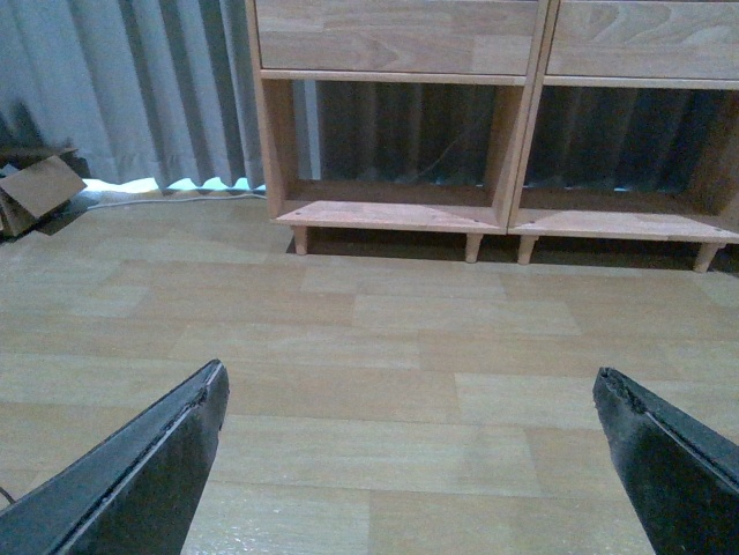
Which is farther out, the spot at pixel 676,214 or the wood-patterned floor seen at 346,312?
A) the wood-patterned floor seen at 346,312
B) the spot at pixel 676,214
B) the spot at pixel 676,214
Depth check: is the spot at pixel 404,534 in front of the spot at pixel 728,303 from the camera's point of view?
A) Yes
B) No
A) Yes
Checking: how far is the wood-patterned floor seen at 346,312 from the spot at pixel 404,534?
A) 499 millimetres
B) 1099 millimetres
A) 499 millimetres
